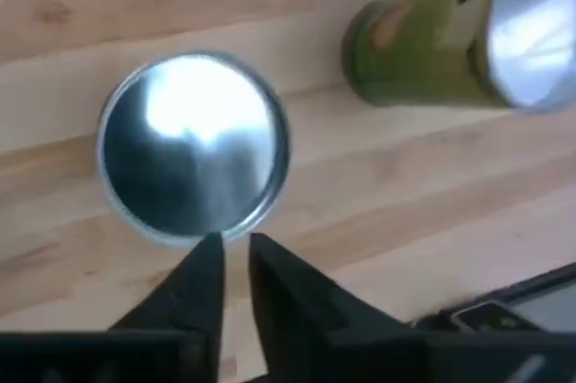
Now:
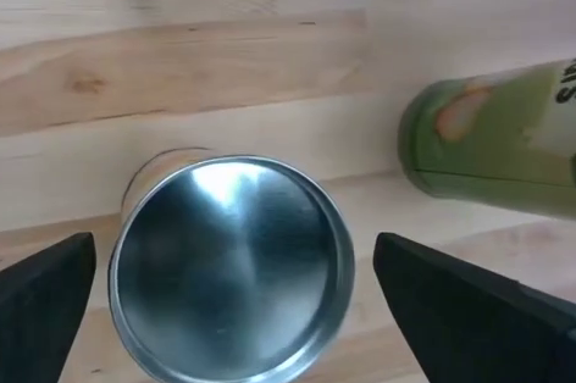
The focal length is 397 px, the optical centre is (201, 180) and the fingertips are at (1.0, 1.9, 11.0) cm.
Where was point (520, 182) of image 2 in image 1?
[431, 78]
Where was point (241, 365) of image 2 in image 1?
[212, 220]
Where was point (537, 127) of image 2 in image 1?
[444, 28]
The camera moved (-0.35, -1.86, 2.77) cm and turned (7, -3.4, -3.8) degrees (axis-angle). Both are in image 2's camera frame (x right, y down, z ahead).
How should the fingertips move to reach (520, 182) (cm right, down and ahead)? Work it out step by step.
Match in image 1: (431, 78)
Lens distortion: small
Corrected for the turn = (431, 78) rotated by (-7, 3.4, 3.8) degrees = (463, 142)
Parallax in x = 463 − 520 = -57 px
Pixels from centre = 463 − 201 = 262 px
Depth = (focal length × move right − pixels from centre × move ahead) / parallax = (397 × (-0.35) − 262 × 2.77) / (-57) = (-138.95 − 725.74) / (-57) = -864.69 / (-57) = 15.2 cm
Right of the camera ≈ 12.4 cm
Down from the camera ≈ 0.1 cm
From the fingertips = (right, down, depth) − fingertips = (12.4, 0.1, 15.2) − (1.0, 1.9, 11.0) = (11.4, -1.8, 4.2) cm
If I closed now, would that point be between the fingertips? no
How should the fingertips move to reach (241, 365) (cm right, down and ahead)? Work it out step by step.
Match in image 1: (212, 220)
Lens distortion: small
Corrected for the turn = (212, 220) rotated by (-7, 3.4, 3.8) degrees = (232, 272)
Parallax in y = 272 − 365 = -93 px
Pixels from centre = 272 − 180 = 92 px
Depth = (focal length × move down − pixels from centre × move ahead) / parallax = (397 × (-1.86) − 92 × 2.77) / (-93) = (-738.42 − 254.84) / (-93) = -993.26 / (-93) = 10.7 cm
Right of the camera = (x − centre x) × depth / focal length = (241 − 201) × 10.7 / 397 = 1.1 cm
Down from the camera = (y − centre y) × depth / focal length = (365 − 180) × 10.7 / 397 = 5.0 cm
From the fingertips = (right, down, depth) − fingertips = (1.1, 5.0, 10.7) − (1.0, 1.9, 11.0) = (0.1, 3.1, -0.3) cm
If I closed now, would that point be between the fingertips? no
